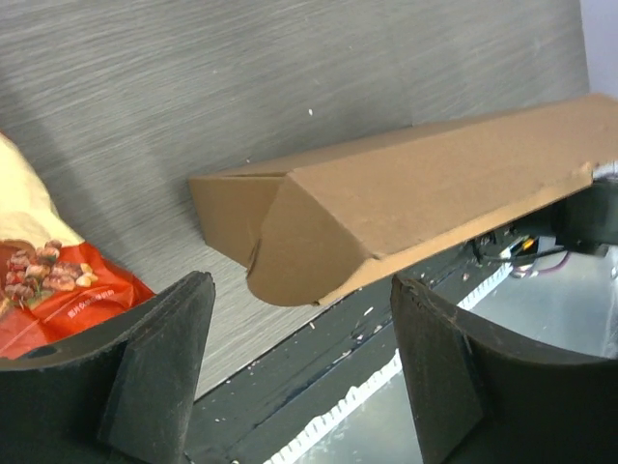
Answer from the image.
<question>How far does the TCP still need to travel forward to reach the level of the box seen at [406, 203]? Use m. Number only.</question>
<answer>0.027</answer>
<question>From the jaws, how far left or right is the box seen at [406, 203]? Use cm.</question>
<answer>4.3 right</answer>
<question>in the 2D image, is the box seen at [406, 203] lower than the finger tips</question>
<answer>no</answer>
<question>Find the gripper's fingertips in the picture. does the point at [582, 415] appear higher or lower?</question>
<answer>lower</answer>
